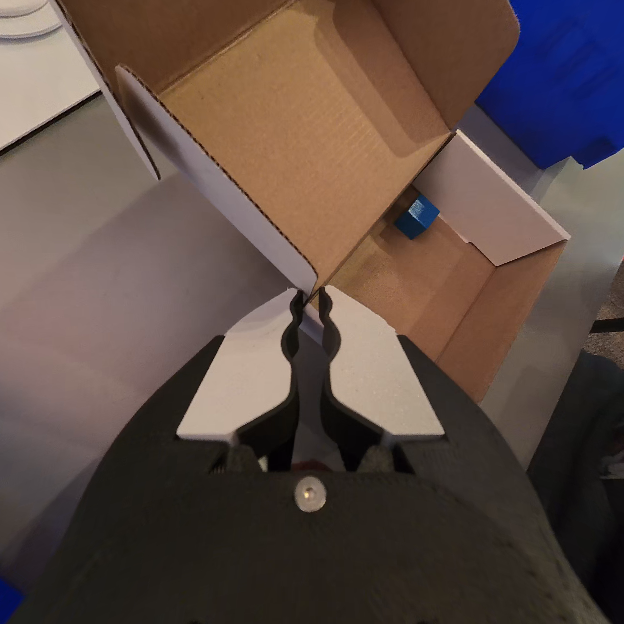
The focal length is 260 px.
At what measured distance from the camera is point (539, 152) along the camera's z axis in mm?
256

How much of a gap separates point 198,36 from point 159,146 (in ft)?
0.15

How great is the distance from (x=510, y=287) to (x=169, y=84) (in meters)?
0.23

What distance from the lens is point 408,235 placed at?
8.13 inches

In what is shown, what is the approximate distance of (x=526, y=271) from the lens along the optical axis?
183 millimetres

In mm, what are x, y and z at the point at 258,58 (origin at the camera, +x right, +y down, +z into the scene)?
(-25, -116, 120)

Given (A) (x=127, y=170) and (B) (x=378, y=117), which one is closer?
(B) (x=378, y=117)

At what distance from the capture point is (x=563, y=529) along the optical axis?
0.619 feet

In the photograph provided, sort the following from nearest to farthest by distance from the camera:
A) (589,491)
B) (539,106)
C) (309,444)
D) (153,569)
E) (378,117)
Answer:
(153,569) → (378,117) → (309,444) → (589,491) → (539,106)

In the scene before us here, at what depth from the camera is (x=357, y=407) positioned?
0.226 ft

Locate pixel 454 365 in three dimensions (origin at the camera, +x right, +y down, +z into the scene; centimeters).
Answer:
(9.5, 3.6, 17.5)

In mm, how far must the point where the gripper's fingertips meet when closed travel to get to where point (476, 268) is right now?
157

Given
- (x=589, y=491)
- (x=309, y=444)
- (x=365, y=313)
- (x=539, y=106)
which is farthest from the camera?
(x=539, y=106)

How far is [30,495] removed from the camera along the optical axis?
13.2 centimetres

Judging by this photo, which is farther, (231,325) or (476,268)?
(476,268)

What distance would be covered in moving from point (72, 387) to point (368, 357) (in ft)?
0.53

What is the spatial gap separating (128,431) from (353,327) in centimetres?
7.2

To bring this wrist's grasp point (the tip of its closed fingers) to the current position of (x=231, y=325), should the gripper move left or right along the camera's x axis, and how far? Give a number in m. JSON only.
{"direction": "left", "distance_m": 0.052}

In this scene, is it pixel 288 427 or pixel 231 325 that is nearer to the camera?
pixel 288 427

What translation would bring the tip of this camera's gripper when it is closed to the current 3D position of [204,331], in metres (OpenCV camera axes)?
(-0.068, 0.023, 0.022)

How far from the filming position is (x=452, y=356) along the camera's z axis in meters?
0.18

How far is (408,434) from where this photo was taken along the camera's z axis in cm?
6.3

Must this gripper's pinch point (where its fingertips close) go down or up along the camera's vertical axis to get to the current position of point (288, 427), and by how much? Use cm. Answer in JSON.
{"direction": "down", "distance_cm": 4.3}

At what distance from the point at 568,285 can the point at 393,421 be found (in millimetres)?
295

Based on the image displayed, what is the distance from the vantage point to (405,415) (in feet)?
0.22

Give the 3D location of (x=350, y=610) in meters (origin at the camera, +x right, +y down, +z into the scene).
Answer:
(0.005, 0.042, 0.037)

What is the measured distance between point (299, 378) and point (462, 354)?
0.11m
